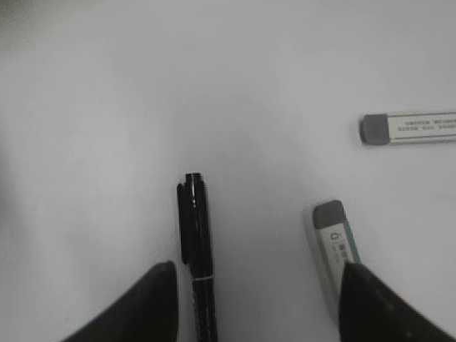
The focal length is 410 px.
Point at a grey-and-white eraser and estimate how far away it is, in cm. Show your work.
Position in the image: (418, 127)
Opposite edges: (415, 112), (416, 142)
Size in pixels = √((416 − 415)² + (142 − 112)²) = 30 px
Physical size ≈ 1.6 cm
Depth = focal length × physical size ÷ size in pixels = 410 × 1.6 ÷ 30 = 21.9 cm
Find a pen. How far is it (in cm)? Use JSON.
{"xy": [196, 249], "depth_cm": 19.2}
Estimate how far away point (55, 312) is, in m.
0.188
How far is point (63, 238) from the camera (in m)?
0.191
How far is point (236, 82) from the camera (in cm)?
20.9
